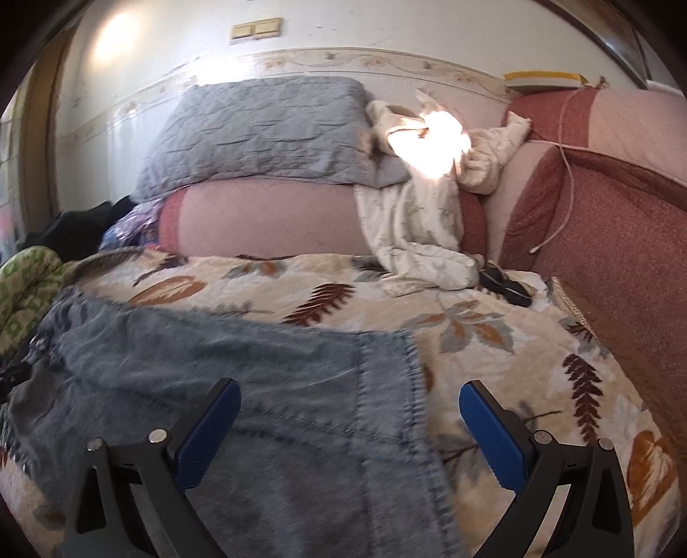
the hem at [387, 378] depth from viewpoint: 0.254 m
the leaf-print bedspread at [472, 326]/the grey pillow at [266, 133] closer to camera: the leaf-print bedspread
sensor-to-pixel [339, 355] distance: 0.283 m
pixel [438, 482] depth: 0.150 m
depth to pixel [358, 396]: 0.233 m
